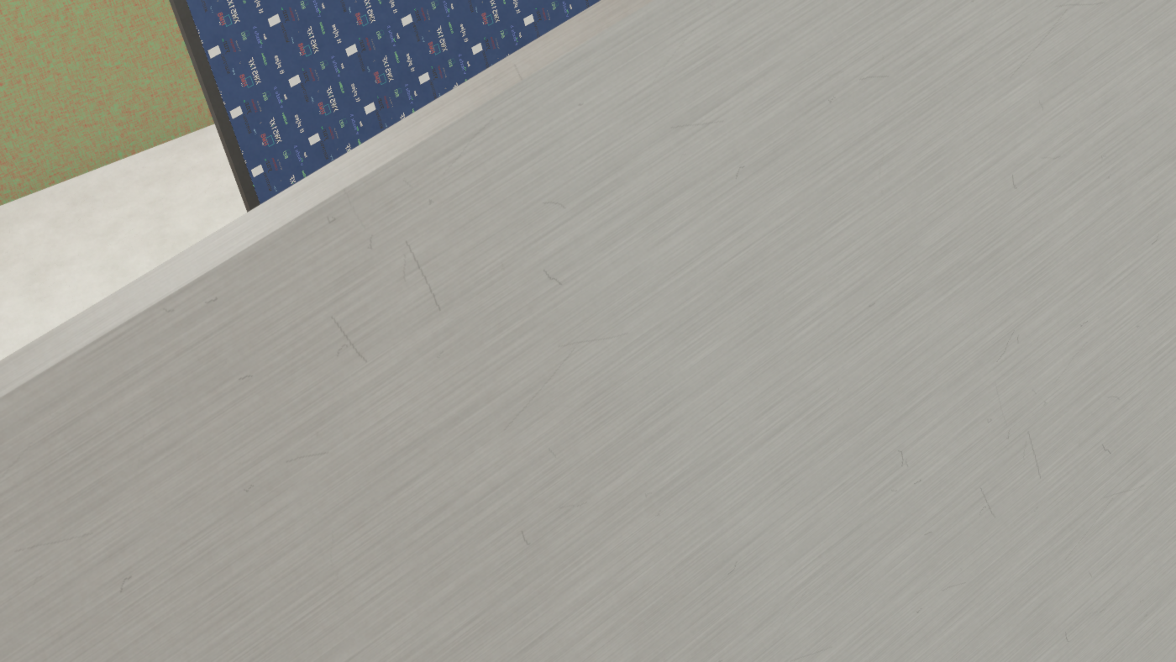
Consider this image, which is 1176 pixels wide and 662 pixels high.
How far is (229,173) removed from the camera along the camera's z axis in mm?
3919

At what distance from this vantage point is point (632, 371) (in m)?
0.905

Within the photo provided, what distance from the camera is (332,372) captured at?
801 mm

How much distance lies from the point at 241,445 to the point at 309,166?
33.46 inches

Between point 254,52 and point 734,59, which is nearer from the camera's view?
point 734,59

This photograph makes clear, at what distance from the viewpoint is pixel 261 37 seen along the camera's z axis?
5.079 feet

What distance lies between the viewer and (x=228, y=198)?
3.847 m

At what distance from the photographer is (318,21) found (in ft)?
5.158

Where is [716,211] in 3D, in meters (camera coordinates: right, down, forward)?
(0.054, -0.050, 0.904)

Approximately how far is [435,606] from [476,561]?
2.5 cm

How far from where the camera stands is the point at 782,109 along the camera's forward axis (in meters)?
0.908

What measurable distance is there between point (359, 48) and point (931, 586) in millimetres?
697

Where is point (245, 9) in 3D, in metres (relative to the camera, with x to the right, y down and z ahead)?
(-0.244, -0.229, 1.532)

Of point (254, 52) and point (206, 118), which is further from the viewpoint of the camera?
point (206, 118)

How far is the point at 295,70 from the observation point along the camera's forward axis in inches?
62.03

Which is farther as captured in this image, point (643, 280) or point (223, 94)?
point (223, 94)

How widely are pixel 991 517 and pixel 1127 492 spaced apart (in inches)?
4.73

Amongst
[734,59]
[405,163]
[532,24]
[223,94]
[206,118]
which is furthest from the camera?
[206,118]

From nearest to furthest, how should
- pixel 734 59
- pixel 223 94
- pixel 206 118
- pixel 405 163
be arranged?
pixel 405 163 < pixel 734 59 < pixel 223 94 < pixel 206 118

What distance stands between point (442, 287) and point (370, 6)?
0.812 metres

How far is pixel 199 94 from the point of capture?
4043 mm

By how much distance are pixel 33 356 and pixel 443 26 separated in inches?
37.24

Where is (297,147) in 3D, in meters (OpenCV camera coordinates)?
(-0.216, -0.137, 1.602)
